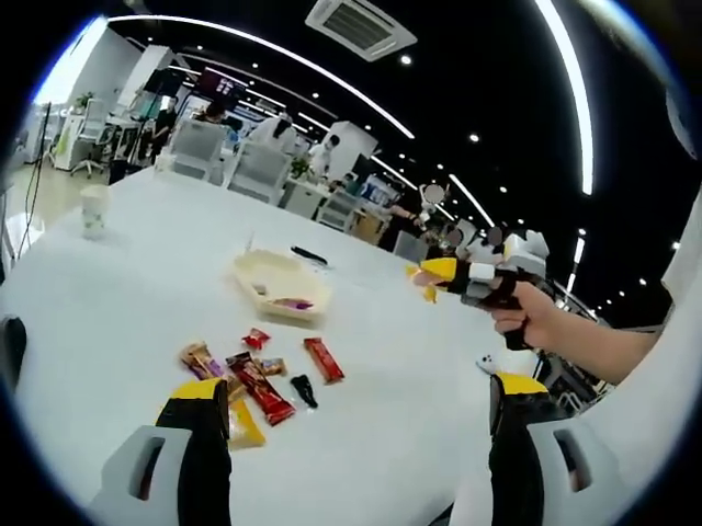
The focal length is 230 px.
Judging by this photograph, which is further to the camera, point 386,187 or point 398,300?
point 386,187

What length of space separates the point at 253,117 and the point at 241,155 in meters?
4.653

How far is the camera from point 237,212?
0.708 metres

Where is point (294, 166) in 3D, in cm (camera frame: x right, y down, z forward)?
(-84.4, -146.0, 292.0)

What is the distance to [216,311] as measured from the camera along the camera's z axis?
300 mm

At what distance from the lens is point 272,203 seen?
5.871ft

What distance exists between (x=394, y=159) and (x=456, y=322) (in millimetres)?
5132

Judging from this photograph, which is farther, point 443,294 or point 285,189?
point 285,189

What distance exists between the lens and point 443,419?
13.10 inches

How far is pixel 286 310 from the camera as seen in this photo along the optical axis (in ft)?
1.202

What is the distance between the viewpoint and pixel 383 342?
1.580 ft

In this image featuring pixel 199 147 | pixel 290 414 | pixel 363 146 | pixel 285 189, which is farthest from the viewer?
pixel 363 146

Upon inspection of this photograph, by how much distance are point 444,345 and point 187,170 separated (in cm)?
212.4

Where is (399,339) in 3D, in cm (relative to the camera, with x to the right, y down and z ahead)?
(10.6, 16.2, 53.0)

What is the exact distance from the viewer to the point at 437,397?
1.269ft

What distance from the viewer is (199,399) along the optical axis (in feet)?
0.232

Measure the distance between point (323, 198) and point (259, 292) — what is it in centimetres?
280.4

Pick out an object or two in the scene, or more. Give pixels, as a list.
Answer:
- white tabletop (132, 296)
